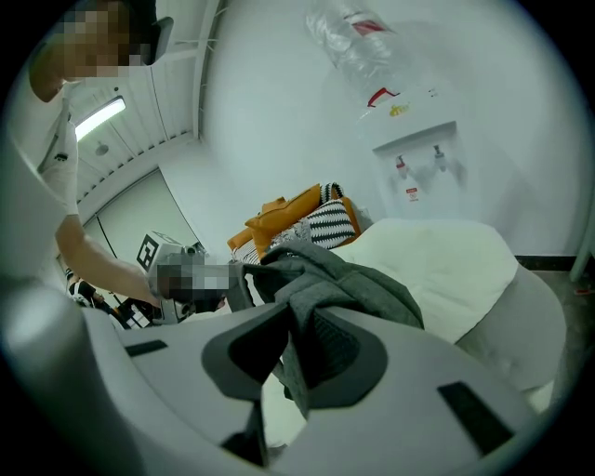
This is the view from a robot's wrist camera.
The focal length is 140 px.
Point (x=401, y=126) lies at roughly 26.1 centimeters from the camera.
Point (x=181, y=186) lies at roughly 226.6 centimeters from the camera.
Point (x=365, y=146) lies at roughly 36.6 centimeters from the camera.
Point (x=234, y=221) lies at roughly 278.4 centimeters from the camera.
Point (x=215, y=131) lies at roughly 181.5 centimeters from the camera.
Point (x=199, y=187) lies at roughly 243.3 centimeters from the camera.
